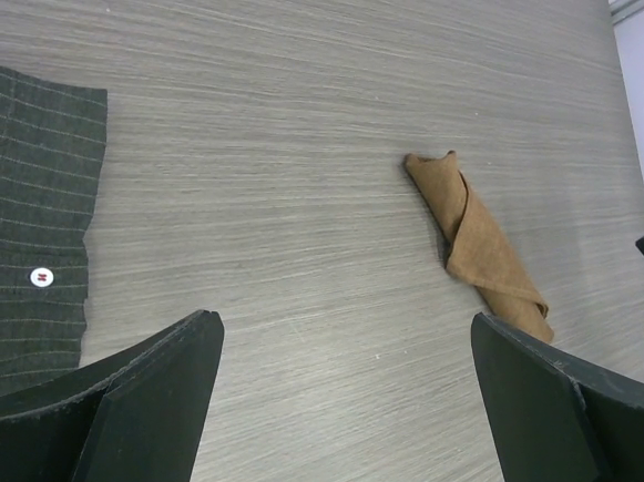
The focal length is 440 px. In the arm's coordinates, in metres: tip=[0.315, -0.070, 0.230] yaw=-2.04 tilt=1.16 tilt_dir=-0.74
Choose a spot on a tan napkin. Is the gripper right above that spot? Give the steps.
Tan napkin: at (483, 259)
Spot straight below the gripper: (200, 341)
Error right in the picture ~ 0.283 m
Error up in the picture ~ 0.091 m
Picture right, in the arm's axes = (cos(yaw), sin(yaw)) = (cos(-2.04), sin(-2.04)) = (-0.452, -0.892)
Picture up, in the arm's axes = (-sin(yaw), cos(yaw)) = (0.892, -0.452)
Move = error right * picture right + error up * picture up = 0.283 * (-0.452, -0.892) + 0.091 * (0.892, -0.452) = (-0.047, -0.294) m
Goal = tip + move = (0.315, -0.070) + (-0.047, -0.294) = (0.268, -0.364) m
Length of the move = sqrt((-0.047)**2 + (-0.294)**2) = 0.298 m
Lined up (within 0.02 m)? 0.298 >= 0.02, so no
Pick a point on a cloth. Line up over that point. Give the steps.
Cloth: at (52, 122)
Spot straight below the gripper: (200, 341)
Error right in the picture ~ -0.106 m
Error up in the picture ~ 0.125 m
Picture right, in the arm's axes = (cos(yaw), sin(yaw)) = (cos(-2.04), sin(-2.04)) = (-0.452, -0.892)
Picture up, in the arm's axes = (-sin(yaw), cos(yaw)) = (0.892, -0.452)
Move = error right * picture right + error up * picture up = -0.106 * (-0.452, -0.892) + 0.125 * (0.892, -0.452) = (0.159, 0.038) m
Goal = tip + move = (0.315, -0.070) + (0.159, 0.038) = (0.474, -0.032) m
Length of the move = sqrt(0.159**2 + 0.038**2) = 0.163 m
Lined up before the move (within 0.02 m)? 0.163 >= 0.02, so no
